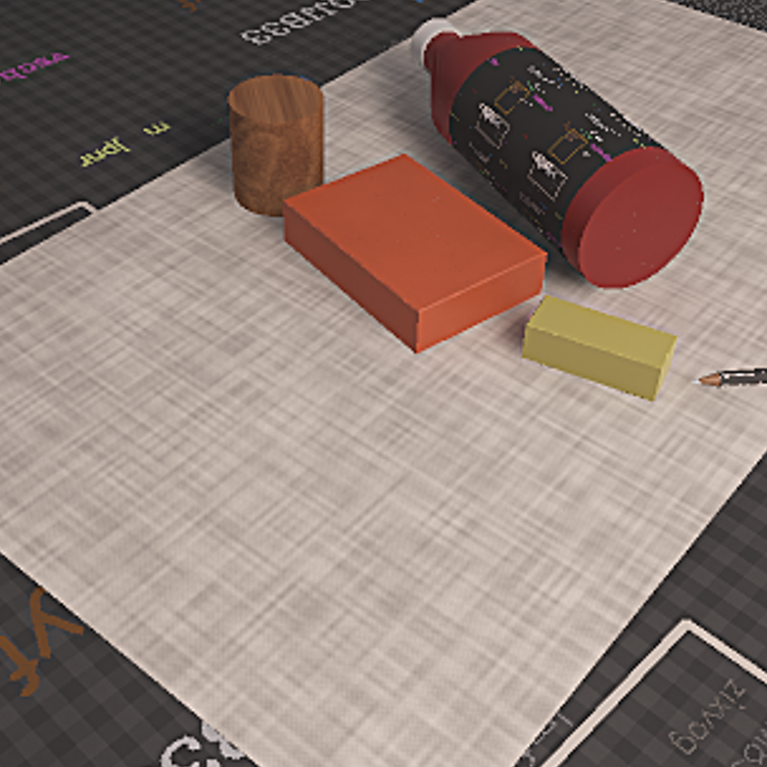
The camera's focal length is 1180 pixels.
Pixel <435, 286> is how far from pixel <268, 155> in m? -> 0.12
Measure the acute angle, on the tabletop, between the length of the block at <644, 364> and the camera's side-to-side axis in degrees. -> 27
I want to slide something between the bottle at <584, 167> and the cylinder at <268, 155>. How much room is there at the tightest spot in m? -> 0.06
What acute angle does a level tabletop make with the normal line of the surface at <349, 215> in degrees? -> 90
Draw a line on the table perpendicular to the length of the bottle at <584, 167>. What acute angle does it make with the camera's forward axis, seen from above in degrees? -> 64
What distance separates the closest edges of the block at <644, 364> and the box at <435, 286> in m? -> 0.02
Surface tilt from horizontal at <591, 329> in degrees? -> 1
